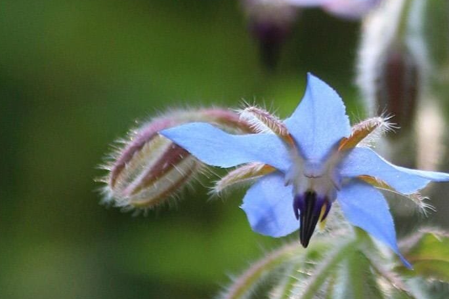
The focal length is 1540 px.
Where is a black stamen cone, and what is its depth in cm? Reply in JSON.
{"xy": [309, 214], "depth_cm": 12.7}
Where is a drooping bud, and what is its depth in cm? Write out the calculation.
Position in the image: (160, 159)
Edge pixels: (107, 197), (234, 111)
Apparent span = sqrt((234 - 107)^2 + (197 - 111)^2) = 153 px
Physical span ≈ 1.4 cm
Distance = focal length * physical span / apparent span = 1540 * 1.4 / 153 = 14.1 cm
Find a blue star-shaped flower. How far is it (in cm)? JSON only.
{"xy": [308, 168], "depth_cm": 12.7}
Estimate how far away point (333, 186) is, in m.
0.127
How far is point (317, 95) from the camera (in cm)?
12.1
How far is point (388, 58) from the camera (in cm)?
15.7
